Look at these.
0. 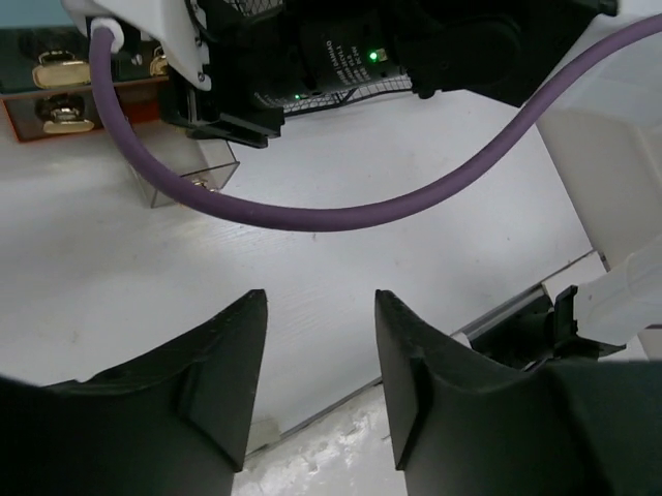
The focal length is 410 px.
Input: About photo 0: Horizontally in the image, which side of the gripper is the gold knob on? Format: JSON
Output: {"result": "left"}
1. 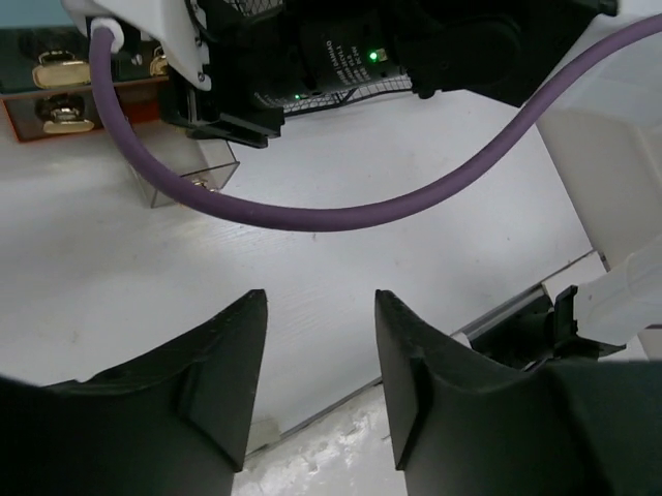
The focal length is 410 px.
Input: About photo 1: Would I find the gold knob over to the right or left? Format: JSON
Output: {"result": "left"}
